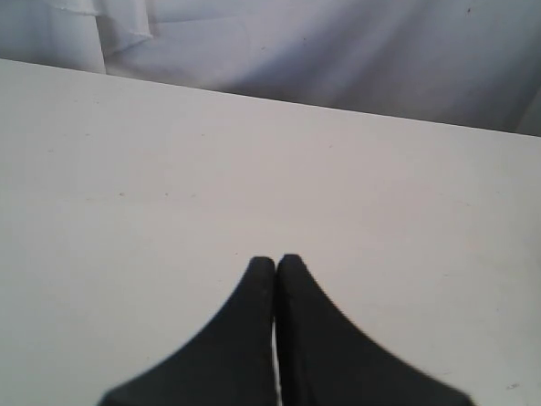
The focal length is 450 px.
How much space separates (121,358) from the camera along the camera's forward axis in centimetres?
30.3

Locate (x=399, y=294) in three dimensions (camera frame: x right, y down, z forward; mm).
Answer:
(107, 76, 378)

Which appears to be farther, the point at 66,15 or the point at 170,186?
the point at 66,15

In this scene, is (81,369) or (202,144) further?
(202,144)

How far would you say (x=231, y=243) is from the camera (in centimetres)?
40.5

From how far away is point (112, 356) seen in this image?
0.995 ft

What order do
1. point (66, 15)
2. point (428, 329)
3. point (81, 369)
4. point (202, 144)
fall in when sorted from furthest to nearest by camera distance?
1. point (66, 15)
2. point (202, 144)
3. point (428, 329)
4. point (81, 369)

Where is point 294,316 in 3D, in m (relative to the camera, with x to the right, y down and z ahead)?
(0.004, 0.021, 0.086)

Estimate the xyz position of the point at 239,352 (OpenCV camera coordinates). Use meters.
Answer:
(-0.005, 0.023, 0.071)

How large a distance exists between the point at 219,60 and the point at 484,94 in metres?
0.507

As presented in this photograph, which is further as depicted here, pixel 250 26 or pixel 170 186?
pixel 250 26

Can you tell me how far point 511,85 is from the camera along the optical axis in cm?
84.0

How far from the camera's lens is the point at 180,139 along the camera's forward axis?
55.0 centimetres

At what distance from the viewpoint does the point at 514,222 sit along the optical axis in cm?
48.3

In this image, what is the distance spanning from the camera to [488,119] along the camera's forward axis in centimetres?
88.0

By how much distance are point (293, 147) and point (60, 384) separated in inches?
14.55

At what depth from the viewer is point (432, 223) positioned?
463 millimetres

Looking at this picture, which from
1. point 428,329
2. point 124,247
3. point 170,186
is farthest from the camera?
point 170,186

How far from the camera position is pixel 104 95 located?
628 millimetres

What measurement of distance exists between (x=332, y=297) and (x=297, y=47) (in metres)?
0.562

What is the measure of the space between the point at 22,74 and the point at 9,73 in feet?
0.057

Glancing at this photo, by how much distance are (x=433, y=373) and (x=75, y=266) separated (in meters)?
0.281

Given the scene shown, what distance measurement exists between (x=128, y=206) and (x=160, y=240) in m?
0.059
